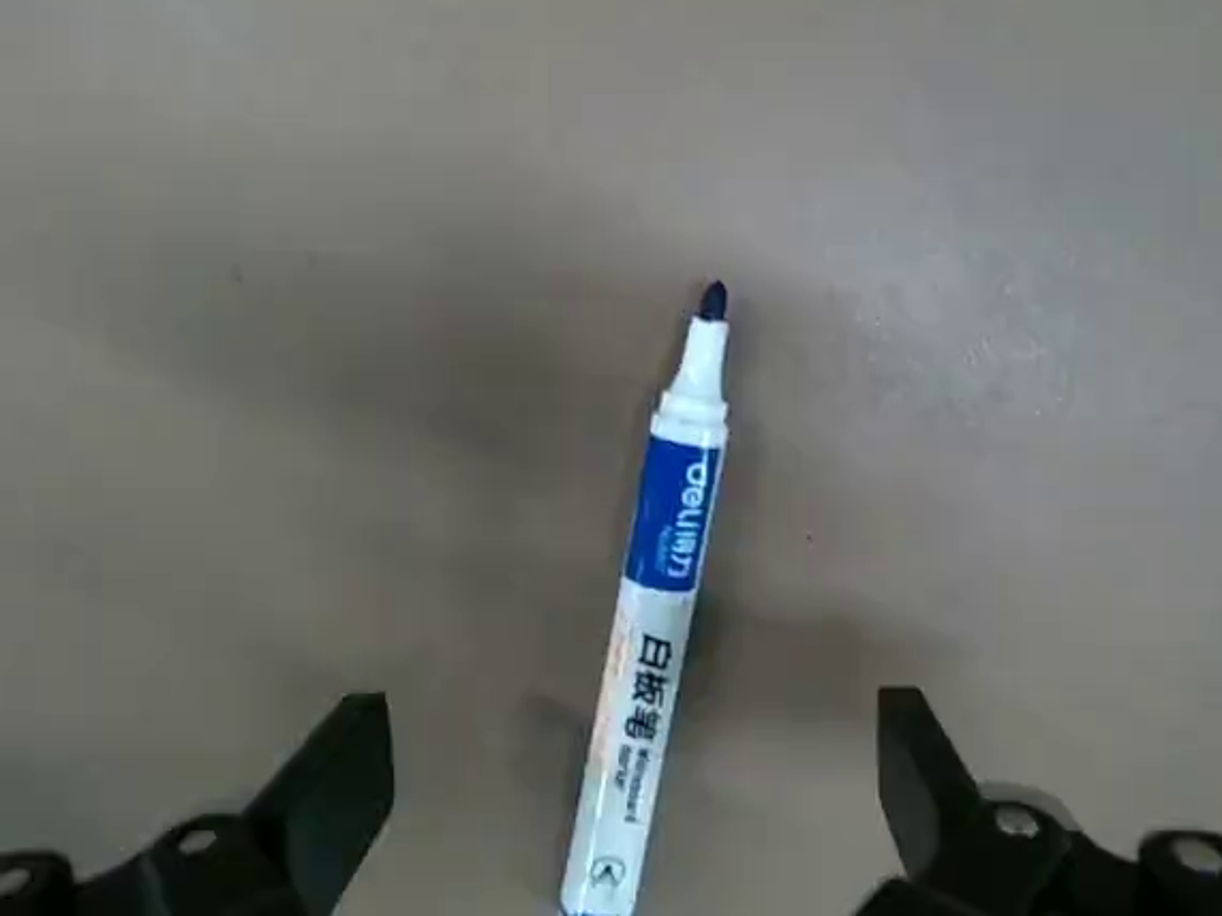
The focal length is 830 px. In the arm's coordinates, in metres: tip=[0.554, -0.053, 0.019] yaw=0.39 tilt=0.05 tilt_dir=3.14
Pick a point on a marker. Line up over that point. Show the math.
Marker: at (653, 606)
Going straight down, the gripper lands at: (644, 686)
Gap right in the picture ≈ 0.002 m
Gap up in the picture ≈ 0.016 m
Picture right, in the arm's axes = (cos(yaw), sin(yaw)) = (cos(0.39), sin(0.39)) = (0.925, 0.380)
Picture up, in the arm's axes = (-sin(yaw), cos(yaw)) = (-0.380, 0.925)
Move = gap right × picture right + gap up × picture up = 0.002 × (0.925, 0.380) + 0.016 × (-0.380, 0.925) = (-0.004, 0.016) m
Goal = tip + move = (0.554, -0.053) + (-0.004, 0.016) = (0.550, -0.037) m
Distance to move = √((-0.004)² + 0.016²) = 0.016 m
Lined up to begin with (within 0.02 m)? 0.016 < 0.02, so yes
